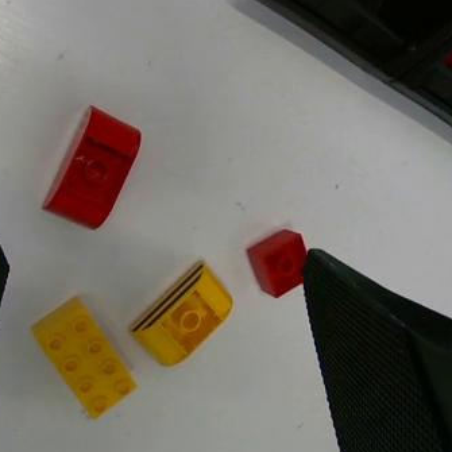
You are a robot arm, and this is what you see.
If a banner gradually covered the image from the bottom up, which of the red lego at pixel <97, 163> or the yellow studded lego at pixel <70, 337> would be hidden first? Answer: the yellow studded lego
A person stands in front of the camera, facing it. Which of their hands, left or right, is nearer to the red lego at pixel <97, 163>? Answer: right
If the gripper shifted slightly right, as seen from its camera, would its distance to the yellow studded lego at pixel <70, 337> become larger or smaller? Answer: larger
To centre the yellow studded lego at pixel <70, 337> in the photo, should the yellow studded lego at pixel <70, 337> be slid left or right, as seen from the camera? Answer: right
